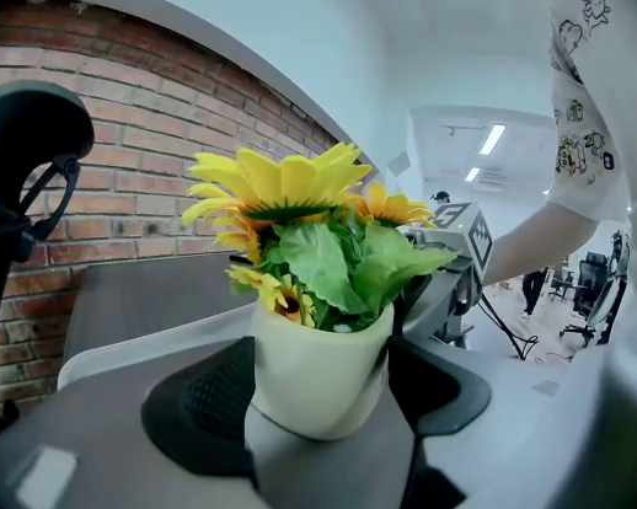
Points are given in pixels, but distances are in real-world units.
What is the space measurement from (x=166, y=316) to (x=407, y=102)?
7.087 feet

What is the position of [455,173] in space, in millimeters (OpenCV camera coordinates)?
(3660, -2160, 4071)

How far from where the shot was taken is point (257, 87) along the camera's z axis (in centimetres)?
55.4

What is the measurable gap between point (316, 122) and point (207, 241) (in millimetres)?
829

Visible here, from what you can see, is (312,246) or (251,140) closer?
(312,246)

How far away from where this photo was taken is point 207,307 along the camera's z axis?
0.897 feet

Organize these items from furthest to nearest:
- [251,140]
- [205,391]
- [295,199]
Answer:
[251,140] > [295,199] > [205,391]

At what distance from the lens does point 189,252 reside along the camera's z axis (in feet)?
1.69

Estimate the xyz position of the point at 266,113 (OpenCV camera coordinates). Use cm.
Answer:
(-21.0, -56.3, 62.6)

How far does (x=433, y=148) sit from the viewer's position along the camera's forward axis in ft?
11.31

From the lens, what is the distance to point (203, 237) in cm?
54.6

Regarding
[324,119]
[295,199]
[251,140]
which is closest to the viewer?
[295,199]

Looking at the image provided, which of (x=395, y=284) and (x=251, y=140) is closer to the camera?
(x=395, y=284)

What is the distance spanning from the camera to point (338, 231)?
0.09m

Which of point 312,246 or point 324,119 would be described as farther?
point 324,119

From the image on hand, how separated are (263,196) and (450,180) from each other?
5.75 metres

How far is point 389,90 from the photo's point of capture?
4.526 feet

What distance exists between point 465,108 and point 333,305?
86.92 inches

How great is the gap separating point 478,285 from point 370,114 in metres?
1.47

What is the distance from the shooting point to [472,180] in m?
3.88

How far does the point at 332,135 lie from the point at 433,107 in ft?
3.97

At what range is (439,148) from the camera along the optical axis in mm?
3377

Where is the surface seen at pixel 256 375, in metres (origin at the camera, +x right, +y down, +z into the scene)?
(-0.031, 0.061, 0.082)
